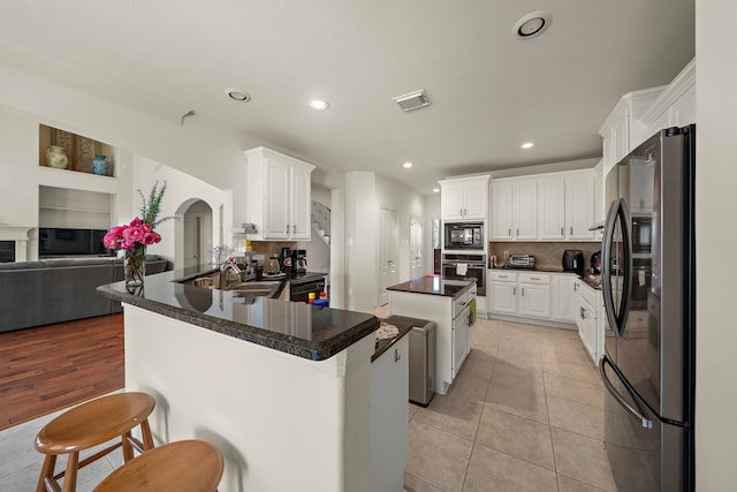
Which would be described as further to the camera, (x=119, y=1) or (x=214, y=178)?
(x=214, y=178)

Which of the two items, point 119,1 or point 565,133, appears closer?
point 119,1

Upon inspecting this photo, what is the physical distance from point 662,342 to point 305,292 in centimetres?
316

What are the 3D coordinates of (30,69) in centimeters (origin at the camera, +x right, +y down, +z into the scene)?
(-252, -131, 202)

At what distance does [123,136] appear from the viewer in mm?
2504

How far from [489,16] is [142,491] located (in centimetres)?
266

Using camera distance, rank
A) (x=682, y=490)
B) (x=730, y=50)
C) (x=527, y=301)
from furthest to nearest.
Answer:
(x=527, y=301)
(x=682, y=490)
(x=730, y=50)

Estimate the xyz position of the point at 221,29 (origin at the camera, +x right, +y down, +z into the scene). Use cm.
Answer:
(-95, -140, 174)

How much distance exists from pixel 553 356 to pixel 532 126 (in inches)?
107

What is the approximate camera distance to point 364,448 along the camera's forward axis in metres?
0.88

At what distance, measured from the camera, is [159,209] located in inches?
244

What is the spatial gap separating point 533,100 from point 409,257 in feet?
15.1

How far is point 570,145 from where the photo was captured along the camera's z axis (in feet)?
12.5

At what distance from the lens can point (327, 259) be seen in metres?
8.23

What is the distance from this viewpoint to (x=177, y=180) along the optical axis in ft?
19.4

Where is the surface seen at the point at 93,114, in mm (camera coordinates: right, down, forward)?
(-2385, -1140, 2348)

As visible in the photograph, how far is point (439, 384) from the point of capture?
7.82 feet

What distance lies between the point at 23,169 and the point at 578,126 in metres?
10.0

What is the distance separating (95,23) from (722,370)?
3329 millimetres

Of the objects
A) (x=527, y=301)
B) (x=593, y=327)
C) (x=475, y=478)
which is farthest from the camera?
(x=527, y=301)

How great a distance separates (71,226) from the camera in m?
6.84

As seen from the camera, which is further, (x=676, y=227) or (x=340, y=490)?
(x=676, y=227)

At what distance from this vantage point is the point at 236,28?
5.69ft
